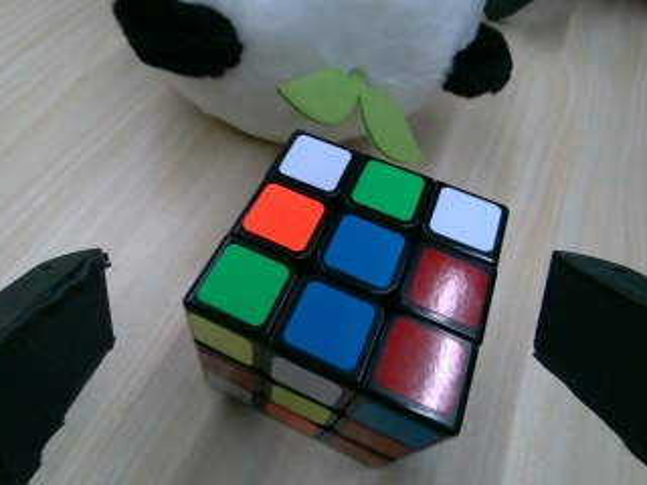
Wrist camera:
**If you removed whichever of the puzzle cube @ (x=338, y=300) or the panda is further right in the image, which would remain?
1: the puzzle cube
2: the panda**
2

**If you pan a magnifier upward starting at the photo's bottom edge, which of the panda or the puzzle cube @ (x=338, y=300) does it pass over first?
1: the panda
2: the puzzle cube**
2

